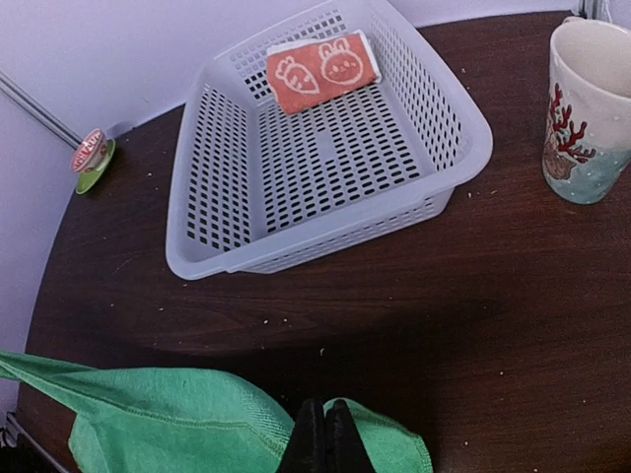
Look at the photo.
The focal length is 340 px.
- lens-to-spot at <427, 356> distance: 24.5 cm
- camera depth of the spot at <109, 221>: 52.7 cm
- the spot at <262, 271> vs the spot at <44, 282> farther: The spot at <44, 282>
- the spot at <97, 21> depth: 44.0 cm
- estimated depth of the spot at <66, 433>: 35.9 cm
